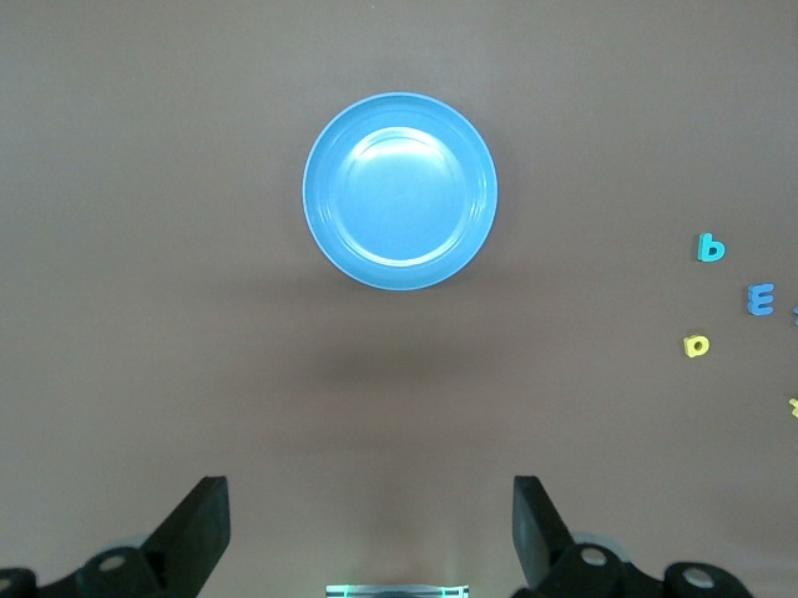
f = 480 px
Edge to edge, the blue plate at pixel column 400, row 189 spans 197 millimetres.
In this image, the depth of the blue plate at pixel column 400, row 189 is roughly 506 millimetres.
